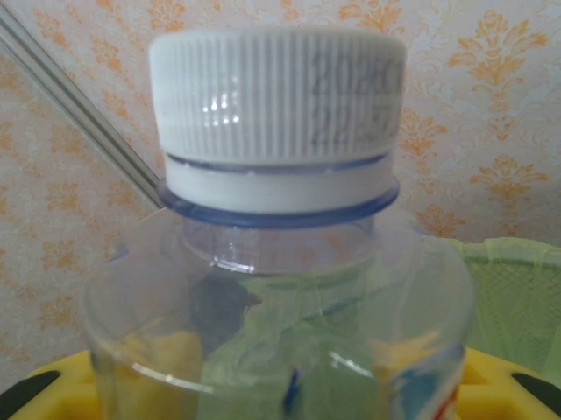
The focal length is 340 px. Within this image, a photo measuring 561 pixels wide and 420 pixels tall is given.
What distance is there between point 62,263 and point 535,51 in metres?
0.656

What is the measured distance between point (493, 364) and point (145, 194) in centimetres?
66.7

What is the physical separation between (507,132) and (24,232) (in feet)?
2.081

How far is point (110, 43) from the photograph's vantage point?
1.419 ft

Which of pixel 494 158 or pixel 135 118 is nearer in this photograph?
pixel 494 158

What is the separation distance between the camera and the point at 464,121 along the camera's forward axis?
294mm

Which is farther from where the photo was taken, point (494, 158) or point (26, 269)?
point (26, 269)

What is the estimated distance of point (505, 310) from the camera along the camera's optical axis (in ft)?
0.493

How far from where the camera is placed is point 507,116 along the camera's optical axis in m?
0.275

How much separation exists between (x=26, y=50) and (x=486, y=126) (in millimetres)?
607

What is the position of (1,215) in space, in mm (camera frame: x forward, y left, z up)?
(493, 411, -12)

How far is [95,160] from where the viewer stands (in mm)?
593

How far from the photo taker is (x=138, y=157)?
0.620 meters

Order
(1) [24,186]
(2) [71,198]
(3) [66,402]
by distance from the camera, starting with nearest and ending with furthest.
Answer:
(3) [66,402] < (1) [24,186] < (2) [71,198]

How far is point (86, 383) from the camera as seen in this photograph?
0.060m

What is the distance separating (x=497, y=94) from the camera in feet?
0.875

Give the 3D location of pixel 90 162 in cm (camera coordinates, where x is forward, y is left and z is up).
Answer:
(58.7, 33.4, 7.7)
